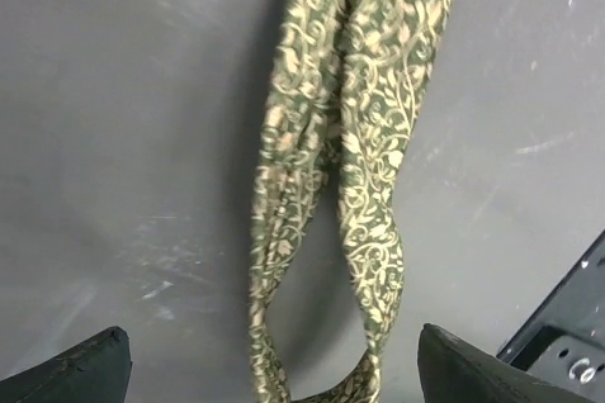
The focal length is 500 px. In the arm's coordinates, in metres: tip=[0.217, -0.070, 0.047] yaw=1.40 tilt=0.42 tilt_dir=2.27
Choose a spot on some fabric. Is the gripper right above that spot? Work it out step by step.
Fabric: pixel (362, 31)
Where the gripper would land: (257, 306)
Error right in the picture ≈ 0.034 m
Error up in the picture ≈ 0.080 m
Picture right, in the arm's axes = (cos(yaw), sin(yaw)) = (cos(1.40), sin(1.40)) = (0.170, 0.985)
Picture up, in the arm's axes = (-sin(yaw), cos(yaw)) = (-0.985, 0.170)
Move = error right × picture right + error up × picture up = 0.034 × (0.170, 0.985) + 0.080 × (-0.985, 0.170) = (-0.073, 0.047) m
Target = tip + move = (0.217, -0.070) + (-0.073, 0.047) = (0.144, -0.023) m
Length of the move = √((-0.073)² + 0.047²) = 0.087 m
Lined up (within 0.02 m)? 0.087 ≥ 0.02, so no
